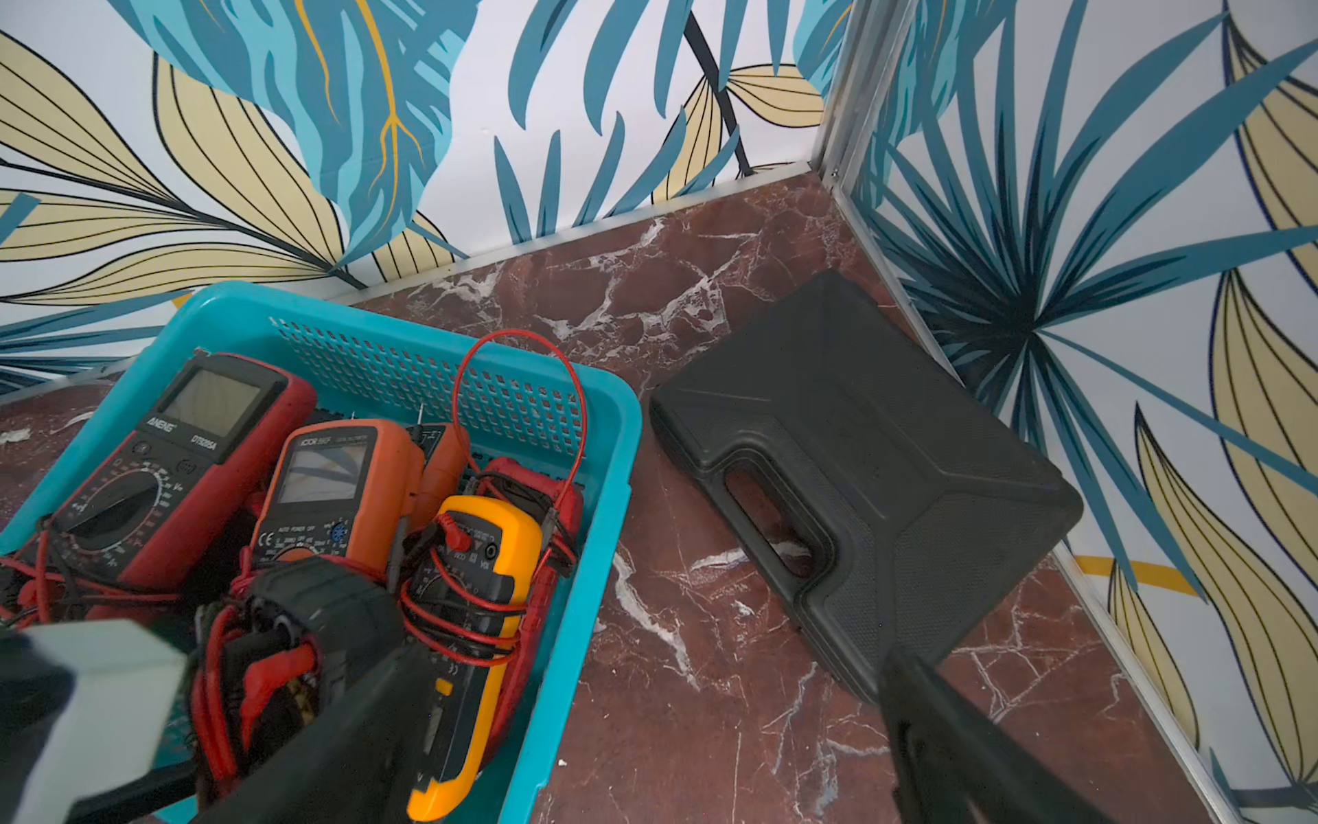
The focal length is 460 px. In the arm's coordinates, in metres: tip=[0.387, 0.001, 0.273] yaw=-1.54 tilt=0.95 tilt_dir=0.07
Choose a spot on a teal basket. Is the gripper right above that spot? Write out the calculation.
Teal basket: at (377, 364)
Going straight down, the gripper lands at: (669, 668)
Offset right in the picture ~ -0.220 m
Offset up in the picture ~ 0.190 m
Picture right, in the arm's axes = (cos(yaw), sin(yaw)) = (cos(-1.54), sin(-1.54)) = (0.031, -1.000)
Picture up, in the arm's axes = (-sin(yaw), cos(yaw)) = (1.000, 0.031)
Move = offset right * picture right + offset up * picture up = -0.220 * (0.031, -1.000) + 0.190 * (1.000, 0.031) = (0.183, 0.226) m
Target = tip + move = (0.387, 0.001) + (0.183, 0.226) = (0.570, 0.227) m
Length of the move = sqrt(0.183**2 + 0.226**2) = 0.291 m
Lined up (within 0.02 m)? 0.291 >= 0.02, so no
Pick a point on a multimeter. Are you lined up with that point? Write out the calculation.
Multimeter: at (134, 527)
Going straight down, the gripper lands at: (669, 668)
Offset right in the picture ~ -0.300 m
Offset up in the picture ~ 0.062 m
Picture right, in the arm's axes = (cos(yaw), sin(yaw)) = (cos(-1.54), sin(-1.54)) = (0.031, -1.000)
Picture up, in the arm's axes = (-sin(yaw), cos(yaw)) = (1.000, 0.031)
Move = offset right * picture right + offset up * picture up = -0.300 * (0.031, -1.000) + 0.062 * (1.000, 0.031) = (0.053, 0.302) m
Target = tip + move = (0.387, 0.001) + (0.053, 0.302) = (0.440, 0.303) m
Length of the move = sqrt(0.053**2 + 0.302**2) = 0.307 m
Lined up (within 0.02 m)? 0.307 >= 0.02, so no
